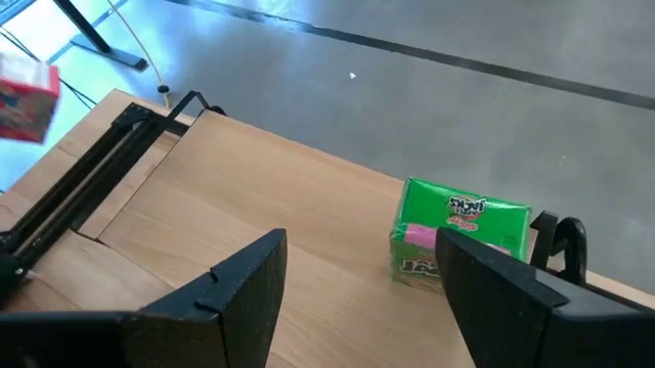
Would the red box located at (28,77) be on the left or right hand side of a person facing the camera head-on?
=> right
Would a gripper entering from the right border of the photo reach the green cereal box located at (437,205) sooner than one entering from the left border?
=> yes
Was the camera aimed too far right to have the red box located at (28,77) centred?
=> yes
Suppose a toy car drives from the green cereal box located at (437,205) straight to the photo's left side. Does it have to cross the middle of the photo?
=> yes
